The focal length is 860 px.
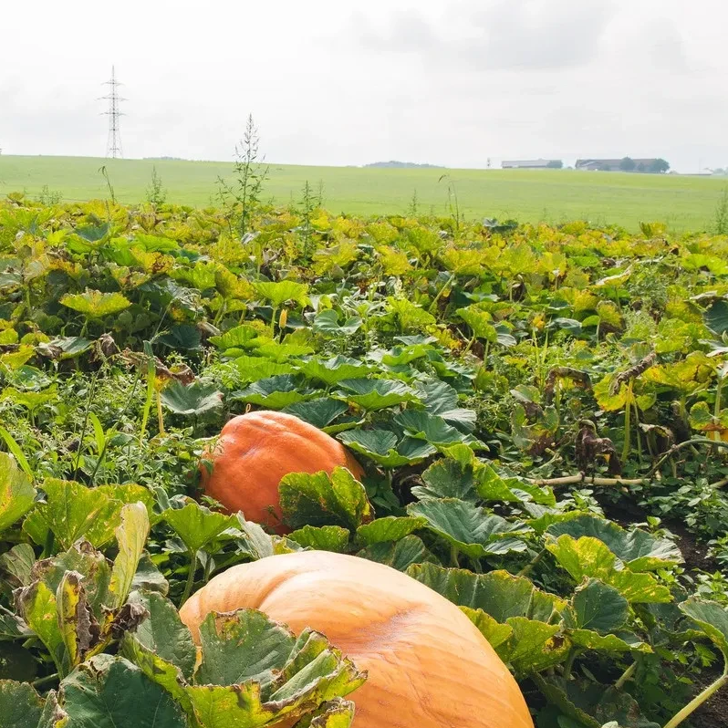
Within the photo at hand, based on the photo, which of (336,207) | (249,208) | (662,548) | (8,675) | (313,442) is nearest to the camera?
(8,675)

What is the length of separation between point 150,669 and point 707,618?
1.11 m

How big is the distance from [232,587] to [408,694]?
1.26ft

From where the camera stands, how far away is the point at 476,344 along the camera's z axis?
4633 mm

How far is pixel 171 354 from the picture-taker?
3.70m

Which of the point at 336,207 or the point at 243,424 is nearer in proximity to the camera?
the point at 243,424

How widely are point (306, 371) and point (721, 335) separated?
1.98 meters

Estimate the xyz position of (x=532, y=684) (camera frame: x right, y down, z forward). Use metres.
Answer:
(0.35, 0.68, 1.80)

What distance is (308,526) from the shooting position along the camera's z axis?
5.89ft

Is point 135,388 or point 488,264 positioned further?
point 488,264

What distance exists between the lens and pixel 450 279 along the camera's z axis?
4.93m

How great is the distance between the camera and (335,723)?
0.86 meters

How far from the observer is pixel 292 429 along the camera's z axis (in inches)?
97.1

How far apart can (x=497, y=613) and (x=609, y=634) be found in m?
0.23

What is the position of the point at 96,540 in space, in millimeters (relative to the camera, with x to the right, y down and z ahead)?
(-454, 299, 1441)

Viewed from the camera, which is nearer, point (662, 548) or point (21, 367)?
point (662, 548)

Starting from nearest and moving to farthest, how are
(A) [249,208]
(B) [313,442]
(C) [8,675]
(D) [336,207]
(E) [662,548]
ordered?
(C) [8,675] → (E) [662,548] → (B) [313,442] → (A) [249,208] → (D) [336,207]

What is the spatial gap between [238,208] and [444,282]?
9.45 ft

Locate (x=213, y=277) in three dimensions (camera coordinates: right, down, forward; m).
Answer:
(-0.70, -0.40, 4.02)

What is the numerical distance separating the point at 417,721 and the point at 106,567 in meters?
0.51

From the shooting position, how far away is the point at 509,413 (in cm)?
341

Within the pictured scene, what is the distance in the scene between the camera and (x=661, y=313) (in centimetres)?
495

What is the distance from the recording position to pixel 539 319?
14.2 ft
